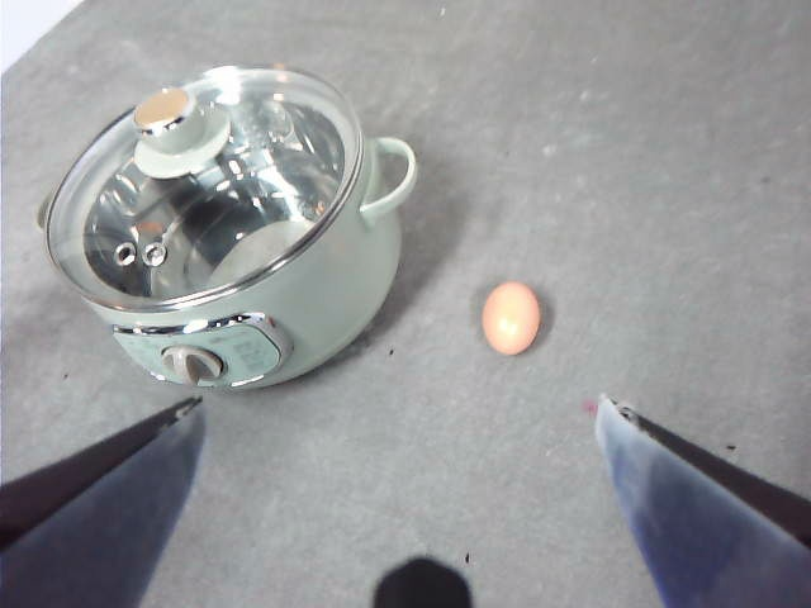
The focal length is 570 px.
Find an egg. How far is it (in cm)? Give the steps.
Location: (510, 318)
Edge pixels: (511, 281), (511, 355)
Apparent size = 355 - 281 = 74 px
Real size ≈ 5.6 cm
Distance = focal length × real size / apparent size = 570 × 5.6 / 74 = 43.1 cm
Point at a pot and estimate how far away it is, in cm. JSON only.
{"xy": [285, 297], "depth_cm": 37.2}
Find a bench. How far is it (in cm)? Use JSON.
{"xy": [607, 152], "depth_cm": 52.9}
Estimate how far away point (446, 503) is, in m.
0.388
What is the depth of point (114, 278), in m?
0.432
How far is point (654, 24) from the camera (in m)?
0.614
